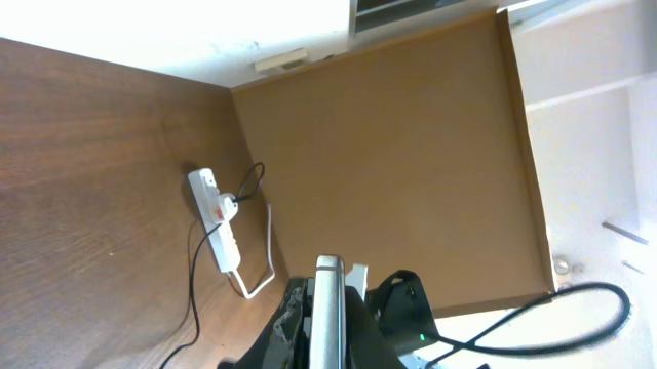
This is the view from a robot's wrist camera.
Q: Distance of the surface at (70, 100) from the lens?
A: Somewhere near 39.2 cm.
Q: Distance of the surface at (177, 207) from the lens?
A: Somewhere near 55.7 cm.
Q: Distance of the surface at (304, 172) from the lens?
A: Somewhere near 100.8 cm.
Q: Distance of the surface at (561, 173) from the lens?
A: Somewhere near 253.0 cm.
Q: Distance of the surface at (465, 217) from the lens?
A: Somewhere near 98.3 cm.
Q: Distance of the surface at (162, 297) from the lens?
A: Somewhere near 46.7 cm.
